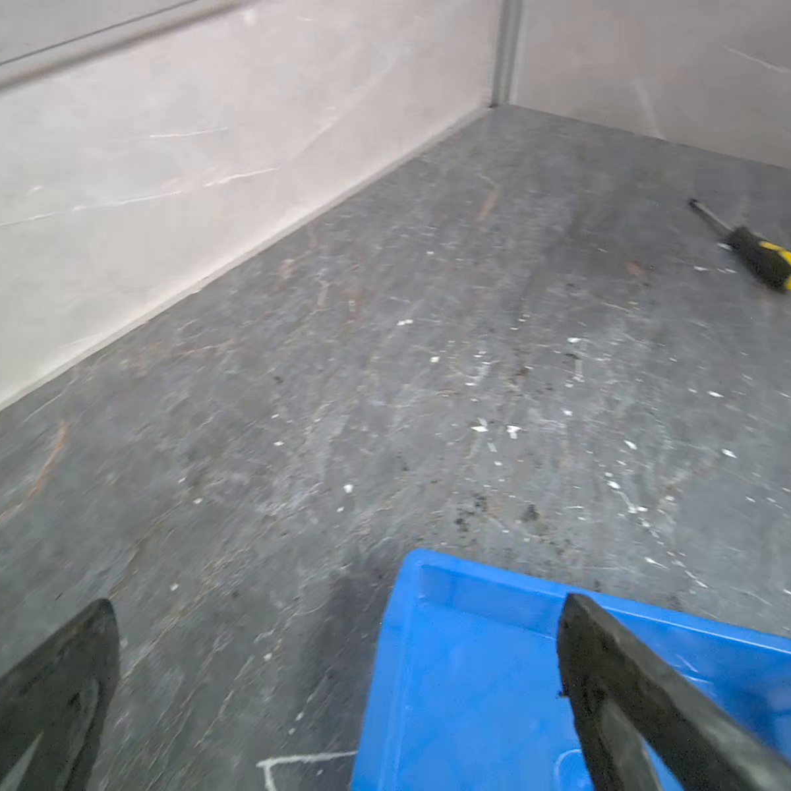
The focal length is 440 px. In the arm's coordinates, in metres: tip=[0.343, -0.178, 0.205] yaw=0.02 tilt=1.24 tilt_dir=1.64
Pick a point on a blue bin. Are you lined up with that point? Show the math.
Blue bin: at (468, 715)
Going straight down, the gripper lands at: (384, 740)
Gap right in the picture ≈ 0.043 m
Gap up in the picture ≈ 0.015 m
Picture right, in the arm's axes = (cos(yaw), sin(yaw)) = (cos(0.02), sin(0.02)) = (1.000, 0.020)
Picture up, in the arm's axes = (-sin(yaw), cos(yaw)) = (-0.020, 1.000)
Move = gap right * picture right + gap up * picture up = 0.043 * (1.000, 0.020) + 0.015 * (-0.020, 1.000) = (0.043, 0.016) m
Target = tip + move = (0.343, -0.178) + (0.043, 0.016) = (0.386, -0.162) m
Distance to move = sqrt(0.043^2 + 0.016^2) = 0.046 m
Lined up (within 0.02 m)? 0.046 >= 0.02, so no
